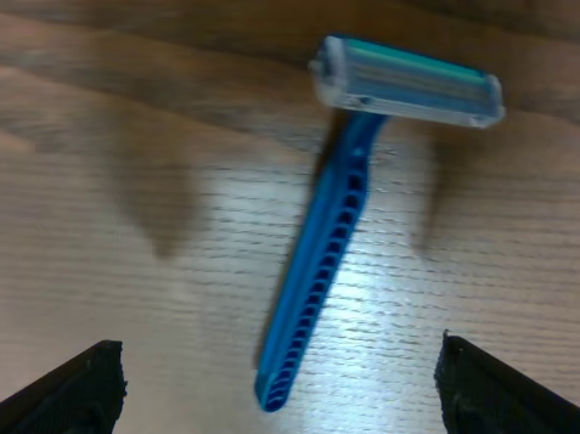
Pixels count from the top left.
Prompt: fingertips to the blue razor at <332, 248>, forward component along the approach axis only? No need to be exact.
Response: About 2 centimeters, forward only.

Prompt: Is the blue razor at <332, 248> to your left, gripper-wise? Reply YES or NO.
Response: NO

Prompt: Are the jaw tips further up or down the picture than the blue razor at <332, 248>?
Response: The jaw tips are further down in the picture.

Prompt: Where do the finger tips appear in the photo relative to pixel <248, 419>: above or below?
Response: In the photo, the finger tips are above pixel <248, 419>.

